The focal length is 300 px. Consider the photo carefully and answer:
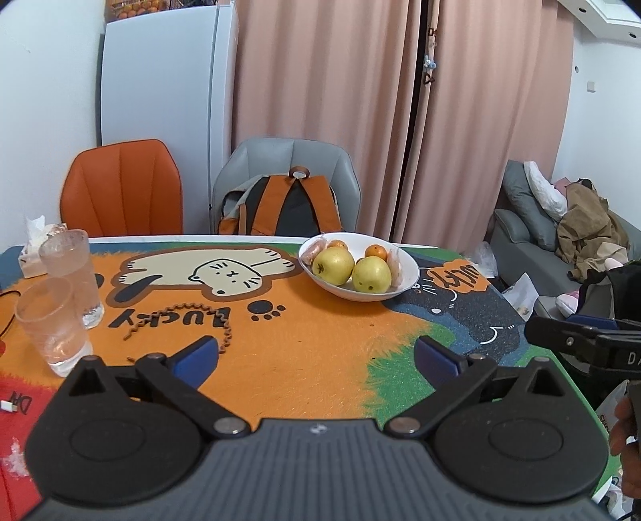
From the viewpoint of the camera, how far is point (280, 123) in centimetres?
147.2

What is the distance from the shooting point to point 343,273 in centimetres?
44.7

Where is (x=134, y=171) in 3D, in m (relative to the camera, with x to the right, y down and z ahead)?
(-0.680, -0.357, 0.918)

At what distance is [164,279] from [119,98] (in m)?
0.943

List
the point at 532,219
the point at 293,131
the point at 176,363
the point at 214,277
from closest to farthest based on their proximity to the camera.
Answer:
the point at 176,363
the point at 214,277
the point at 293,131
the point at 532,219

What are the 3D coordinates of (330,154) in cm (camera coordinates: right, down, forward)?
(4.6, -37.5, 94.9)

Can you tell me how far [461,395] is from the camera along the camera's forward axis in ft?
0.226

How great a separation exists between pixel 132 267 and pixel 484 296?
667mm

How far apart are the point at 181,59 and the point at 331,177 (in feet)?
2.464

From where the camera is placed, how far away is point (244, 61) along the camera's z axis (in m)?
1.243

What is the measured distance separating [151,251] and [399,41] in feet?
5.292

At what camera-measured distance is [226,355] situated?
1.114 ft

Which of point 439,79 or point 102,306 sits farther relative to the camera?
point 439,79

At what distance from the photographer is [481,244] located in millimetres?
2031

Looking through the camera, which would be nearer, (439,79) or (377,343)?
(377,343)

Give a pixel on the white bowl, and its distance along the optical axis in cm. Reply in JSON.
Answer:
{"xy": [407, 276], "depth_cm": 49.5}

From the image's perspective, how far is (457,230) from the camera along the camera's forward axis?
196.2 centimetres

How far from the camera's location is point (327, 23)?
1.192 m
